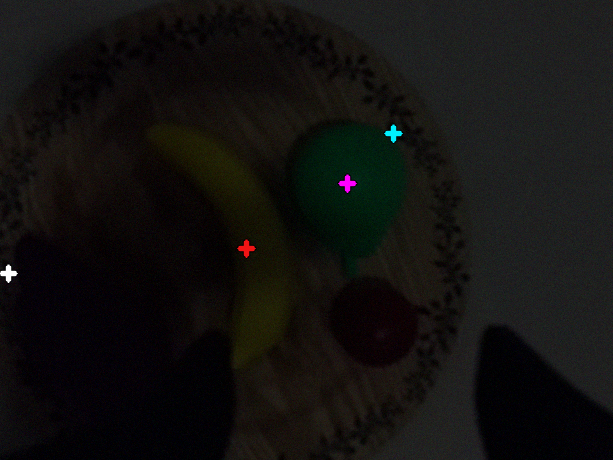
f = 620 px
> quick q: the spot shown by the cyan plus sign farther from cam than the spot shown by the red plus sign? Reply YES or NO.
YES
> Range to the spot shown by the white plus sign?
About 0.308 metres
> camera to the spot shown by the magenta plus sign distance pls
About 0.324 metres
